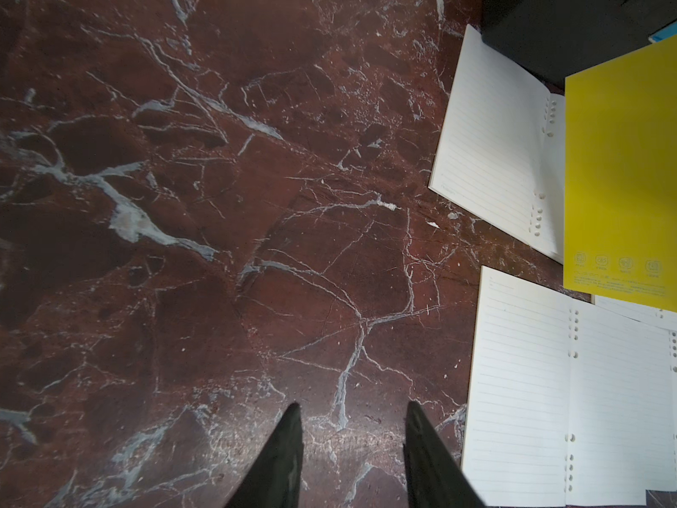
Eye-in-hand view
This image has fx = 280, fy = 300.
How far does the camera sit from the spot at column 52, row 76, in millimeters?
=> ~192 millimeters
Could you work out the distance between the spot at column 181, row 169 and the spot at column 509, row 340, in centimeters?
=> ~33.9 centimeters
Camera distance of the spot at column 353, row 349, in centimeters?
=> ~23.8 centimeters
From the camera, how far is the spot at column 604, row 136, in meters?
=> ~0.271 meters
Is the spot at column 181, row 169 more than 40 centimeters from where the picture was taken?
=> no
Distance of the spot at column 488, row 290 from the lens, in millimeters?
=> ~293 millimeters
